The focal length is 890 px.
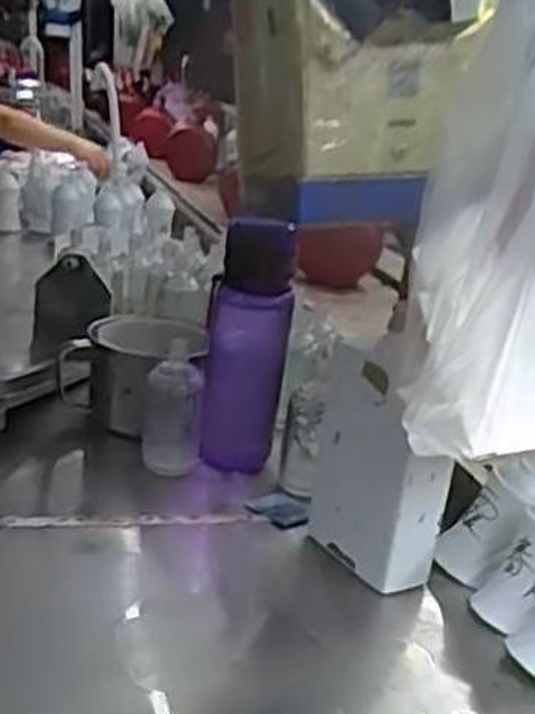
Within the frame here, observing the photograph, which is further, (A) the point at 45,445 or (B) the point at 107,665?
(A) the point at 45,445

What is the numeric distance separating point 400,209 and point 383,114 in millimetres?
78

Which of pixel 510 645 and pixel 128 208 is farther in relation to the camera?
pixel 128 208

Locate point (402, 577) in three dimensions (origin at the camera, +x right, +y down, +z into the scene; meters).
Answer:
(0.104, 0.171, 0.679)

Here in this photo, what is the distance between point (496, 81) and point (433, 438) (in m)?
0.203

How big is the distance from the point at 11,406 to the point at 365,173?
0.435 meters

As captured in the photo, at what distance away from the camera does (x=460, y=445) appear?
54.3cm

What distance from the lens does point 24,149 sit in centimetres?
261.4

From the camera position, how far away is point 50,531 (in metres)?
0.711

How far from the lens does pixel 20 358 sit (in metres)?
1.009

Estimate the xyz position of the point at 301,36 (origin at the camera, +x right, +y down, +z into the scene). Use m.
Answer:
(0.019, -0.192, 0.595)

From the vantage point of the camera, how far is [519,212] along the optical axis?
1.716ft

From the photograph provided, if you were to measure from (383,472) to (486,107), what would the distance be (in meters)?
0.260

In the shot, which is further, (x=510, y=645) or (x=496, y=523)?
(x=496, y=523)

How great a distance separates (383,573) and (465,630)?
7.7 cm

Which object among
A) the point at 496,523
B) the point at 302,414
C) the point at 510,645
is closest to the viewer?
the point at 510,645

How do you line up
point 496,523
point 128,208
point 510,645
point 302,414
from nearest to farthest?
point 510,645 → point 496,523 → point 302,414 → point 128,208

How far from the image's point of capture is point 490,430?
54.6 centimetres

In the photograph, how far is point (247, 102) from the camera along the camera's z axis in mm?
664

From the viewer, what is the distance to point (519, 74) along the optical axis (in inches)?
21.27

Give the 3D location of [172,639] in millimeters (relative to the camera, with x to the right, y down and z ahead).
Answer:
(-64, 191, 580)

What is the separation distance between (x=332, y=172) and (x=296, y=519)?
0.301 metres

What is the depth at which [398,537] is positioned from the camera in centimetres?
66.5
